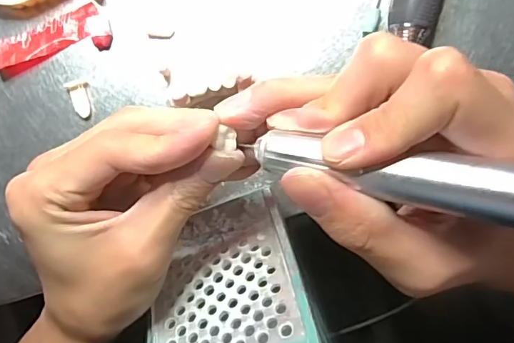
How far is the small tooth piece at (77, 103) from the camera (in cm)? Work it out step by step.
Edges: (74, 81), (88, 120)
True size ~ 2.2 cm
Size in pixels = sqrt((88 - 74)**2 + (120 - 81)**2) = 41 px
Focal length ~ 470 px
Distance from the camera = focal length * true size / size in pixels = 470 * 2.2 / 41 = 25.2 cm
